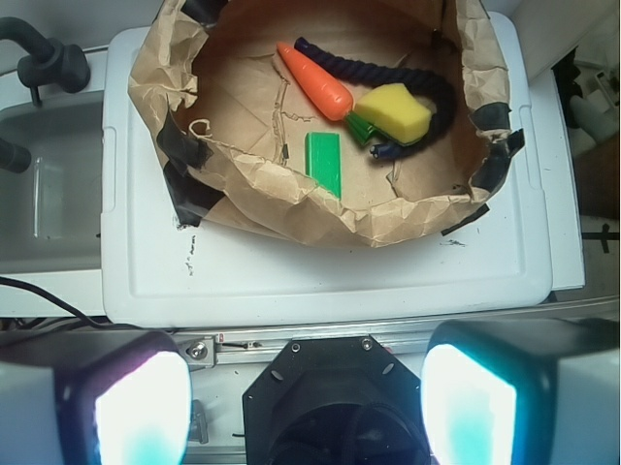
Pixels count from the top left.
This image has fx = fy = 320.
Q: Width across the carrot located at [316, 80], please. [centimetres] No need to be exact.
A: About 3 centimetres across.
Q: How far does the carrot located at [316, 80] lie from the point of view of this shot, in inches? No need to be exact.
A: The camera is 11 inches from the carrot located at [316, 80].
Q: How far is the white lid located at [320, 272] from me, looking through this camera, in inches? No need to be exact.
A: 11 inches or so.
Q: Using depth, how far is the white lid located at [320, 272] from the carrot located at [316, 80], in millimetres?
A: approx 172 millimetres
